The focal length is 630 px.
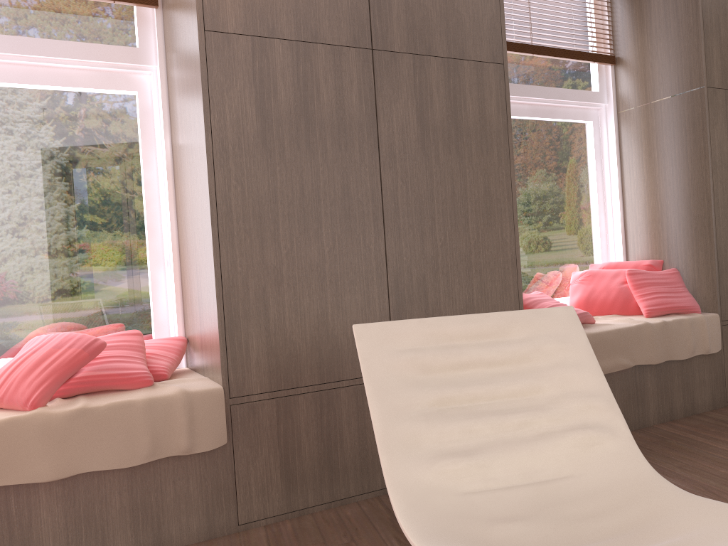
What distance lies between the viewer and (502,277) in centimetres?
284

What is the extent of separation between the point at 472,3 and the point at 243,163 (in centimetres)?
131

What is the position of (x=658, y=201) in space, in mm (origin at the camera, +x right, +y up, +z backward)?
(1790, 434, -3830)

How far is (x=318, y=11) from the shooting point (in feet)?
8.05

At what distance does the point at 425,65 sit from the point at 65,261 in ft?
5.71

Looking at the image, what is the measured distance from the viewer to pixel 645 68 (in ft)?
12.6

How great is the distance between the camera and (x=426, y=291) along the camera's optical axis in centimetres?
265

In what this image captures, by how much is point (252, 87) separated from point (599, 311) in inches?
94.4

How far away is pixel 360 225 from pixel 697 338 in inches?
83.4

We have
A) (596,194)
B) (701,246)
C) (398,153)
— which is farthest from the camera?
(596,194)

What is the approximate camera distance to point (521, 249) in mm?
3823

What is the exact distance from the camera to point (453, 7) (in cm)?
275

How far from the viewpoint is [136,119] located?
2822mm

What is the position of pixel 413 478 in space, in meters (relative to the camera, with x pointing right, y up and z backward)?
(0.12, -0.50, -1.53)

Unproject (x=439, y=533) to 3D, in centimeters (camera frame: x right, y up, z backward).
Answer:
(17, -57, -139)

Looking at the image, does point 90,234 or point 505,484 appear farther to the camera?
point 90,234

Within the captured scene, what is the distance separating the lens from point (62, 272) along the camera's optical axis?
8.76 feet

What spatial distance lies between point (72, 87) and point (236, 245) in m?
1.12

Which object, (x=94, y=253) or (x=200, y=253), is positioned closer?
(x=200, y=253)

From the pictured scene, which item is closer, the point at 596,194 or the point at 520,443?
the point at 520,443

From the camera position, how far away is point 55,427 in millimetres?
1978

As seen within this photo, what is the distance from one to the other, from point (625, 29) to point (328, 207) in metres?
2.66

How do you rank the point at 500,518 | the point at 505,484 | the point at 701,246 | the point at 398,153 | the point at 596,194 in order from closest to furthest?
the point at 500,518, the point at 505,484, the point at 398,153, the point at 701,246, the point at 596,194
